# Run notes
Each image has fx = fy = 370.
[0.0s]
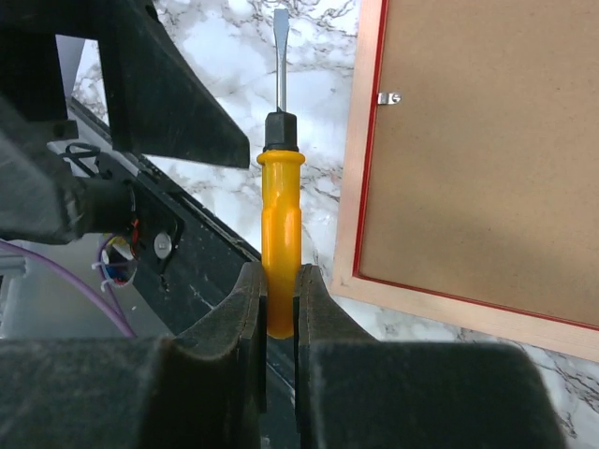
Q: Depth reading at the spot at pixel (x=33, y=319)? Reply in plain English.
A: The spot at pixel (x=33, y=319) has a depth from the camera of 24.1 inches.
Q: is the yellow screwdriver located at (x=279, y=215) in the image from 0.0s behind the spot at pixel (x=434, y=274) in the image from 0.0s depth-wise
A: No.
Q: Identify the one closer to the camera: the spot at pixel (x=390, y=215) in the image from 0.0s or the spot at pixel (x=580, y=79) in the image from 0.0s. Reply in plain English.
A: In the depth comparison of the spot at pixel (x=390, y=215) in the image from 0.0s and the spot at pixel (x=580, y=79) in the image from 0.0s, the closer one is the spot at pixel (x=580, y=79) in the image from 0.0s.
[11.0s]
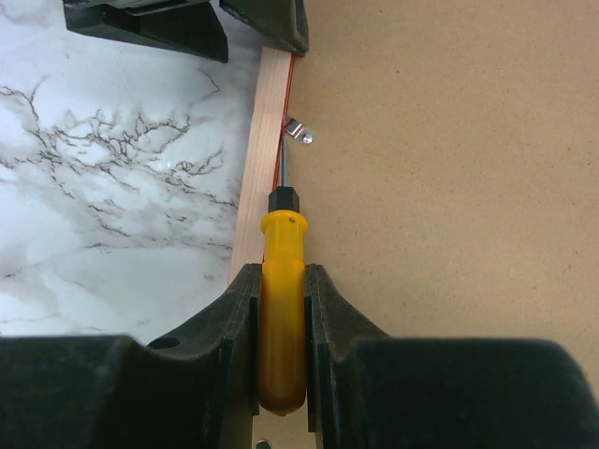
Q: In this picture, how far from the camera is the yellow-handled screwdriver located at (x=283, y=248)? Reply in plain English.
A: From the viewpoint of this photo, the yellow-handled screwdriver located at (x=283, y=248) is 5.3 inches away.
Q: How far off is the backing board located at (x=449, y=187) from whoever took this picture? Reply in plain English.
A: The distance between the lens and the backing board located at (x=449, y=187) is 7.4 inches.
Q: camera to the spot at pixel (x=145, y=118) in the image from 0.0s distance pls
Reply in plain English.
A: The spot at pixel (x=145, y=118) in the image from 0.0s appears at a camera distance of 6.7 inches.
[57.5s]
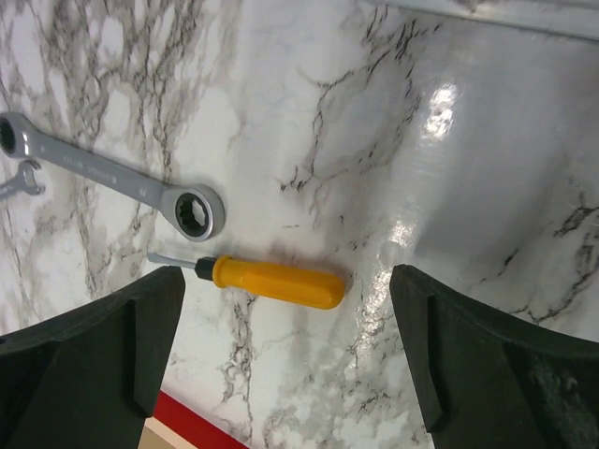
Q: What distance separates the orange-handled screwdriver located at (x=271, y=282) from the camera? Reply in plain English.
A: From the viewpoint of this photo, the orange-handled screwdriver located at (x=271, y=282) is 7.3 inches away.
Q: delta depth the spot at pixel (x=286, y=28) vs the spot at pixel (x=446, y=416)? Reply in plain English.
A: The depth of the spot at pixel (x=286, y=28) exceeds that of the spot at pixel (x=446, y=416) by 2.8 inches.
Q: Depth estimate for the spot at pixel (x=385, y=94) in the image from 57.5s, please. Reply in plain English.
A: The camera sees the spot at pixel (x=385, y=94) in the image from 57.5s at a depth of 6.0 inches.
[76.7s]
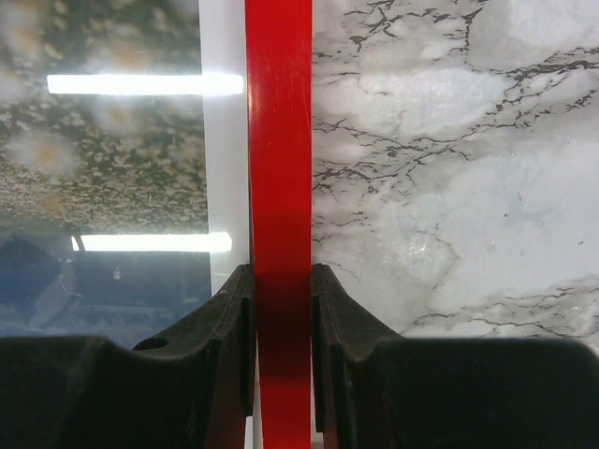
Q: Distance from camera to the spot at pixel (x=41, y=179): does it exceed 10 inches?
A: No.
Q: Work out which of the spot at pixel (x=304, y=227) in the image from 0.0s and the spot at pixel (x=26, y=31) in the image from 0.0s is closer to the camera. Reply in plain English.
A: Out of the spot at pixel (x=304, y=227) in the image from 0.0s and the spot at pixel (x=26, y=31) in the image from 0.0s, closest to the camera is the spot at pixel (x=26, y=31) in the image from 0.0s.
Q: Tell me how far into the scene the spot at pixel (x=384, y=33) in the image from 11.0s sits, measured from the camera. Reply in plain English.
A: The distance between the camera and the spot at pixel (x=384, y=33) in the image from 11.0s comes out to 7.7 inches.
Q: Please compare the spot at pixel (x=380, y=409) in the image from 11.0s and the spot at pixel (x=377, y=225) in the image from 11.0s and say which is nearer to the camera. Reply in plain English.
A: Of the spot at pixel (x=380, y=409) in the image from 11.0s and the spot at pixel (x=377, y=225) in the image from 11.0s, nearest the camera position is the spot at pixel (x=380, y=409) in the image from 11.0s.
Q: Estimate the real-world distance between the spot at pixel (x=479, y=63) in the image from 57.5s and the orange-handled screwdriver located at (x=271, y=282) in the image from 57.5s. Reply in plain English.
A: The Euclidean distance from the spot at pixel (x=479, y=63) in the image from 57.5s to the orange-handled screwdriver located at (x=271, y=282) in the image from 57.5s measures 5.1 inches.
